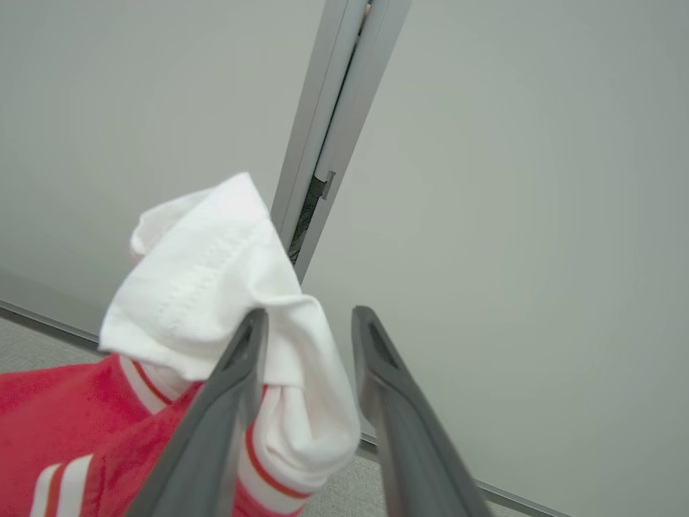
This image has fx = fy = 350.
In camera coordinates, pixel (682, 256) has a depth of 38.8 centimeters.
The distance between the lens and pixel (669, 227) is 37.9 centimeters.
When pixel (72, 95) and pixel (310, 31) are compared by camera distance, the farther is pixel (72, 95).
